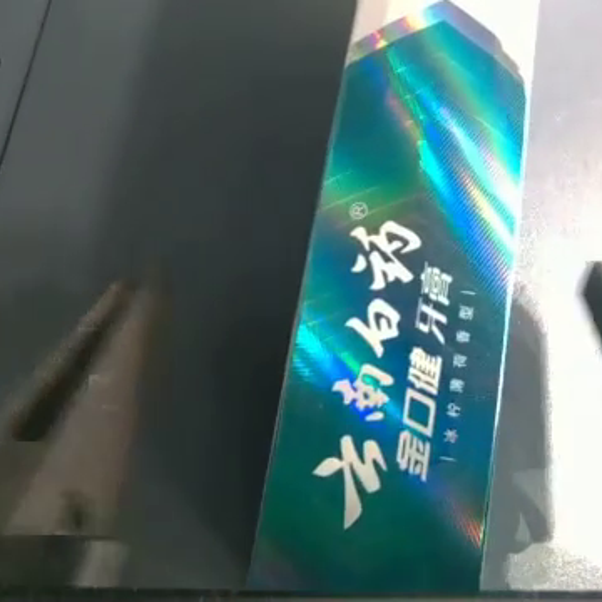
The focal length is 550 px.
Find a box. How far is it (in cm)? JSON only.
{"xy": [408, 335], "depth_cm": 9.7}
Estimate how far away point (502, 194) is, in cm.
10.2
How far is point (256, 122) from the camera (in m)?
0.16
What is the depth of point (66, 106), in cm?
16.4
